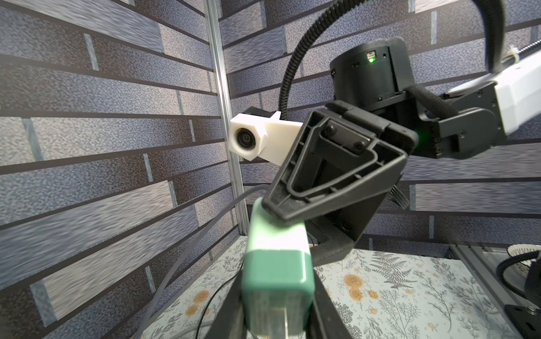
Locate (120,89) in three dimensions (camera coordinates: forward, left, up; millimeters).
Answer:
(474, 366, 183)

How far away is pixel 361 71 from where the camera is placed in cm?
17.7

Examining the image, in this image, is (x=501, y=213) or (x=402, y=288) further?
(x=501, y=213)

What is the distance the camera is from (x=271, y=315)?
70 mm

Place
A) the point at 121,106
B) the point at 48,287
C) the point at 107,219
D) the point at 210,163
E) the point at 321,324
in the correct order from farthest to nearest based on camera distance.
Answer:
the point at 210,163 → the point at 121,106 → the point at 107,219 → the point at 48,287 → the point at 321,324

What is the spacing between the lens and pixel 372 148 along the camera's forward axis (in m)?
0.108

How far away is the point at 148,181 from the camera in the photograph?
1.714ft

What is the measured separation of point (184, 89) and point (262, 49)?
30.2 cm

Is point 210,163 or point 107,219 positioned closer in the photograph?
point 107,219

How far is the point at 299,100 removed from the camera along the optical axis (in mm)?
664

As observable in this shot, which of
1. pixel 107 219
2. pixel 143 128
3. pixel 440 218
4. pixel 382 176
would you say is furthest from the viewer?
pixel 440 218

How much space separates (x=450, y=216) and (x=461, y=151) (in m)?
0.543

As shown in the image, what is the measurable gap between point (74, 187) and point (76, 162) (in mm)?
47

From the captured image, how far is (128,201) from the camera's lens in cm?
47.6

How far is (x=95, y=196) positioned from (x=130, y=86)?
26.4cm

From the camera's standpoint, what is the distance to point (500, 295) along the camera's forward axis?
39.3 cm

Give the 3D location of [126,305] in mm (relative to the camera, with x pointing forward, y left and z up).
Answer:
(458, 337, -298)

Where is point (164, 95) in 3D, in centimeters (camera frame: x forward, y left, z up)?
(57.7, 31.5, 20.8)

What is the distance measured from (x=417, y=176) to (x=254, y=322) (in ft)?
2.174

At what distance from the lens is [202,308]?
47.9 centimetres

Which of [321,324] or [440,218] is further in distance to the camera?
[440,218]

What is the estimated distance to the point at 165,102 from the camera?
57.9 centimetres

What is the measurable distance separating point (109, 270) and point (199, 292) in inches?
8.57
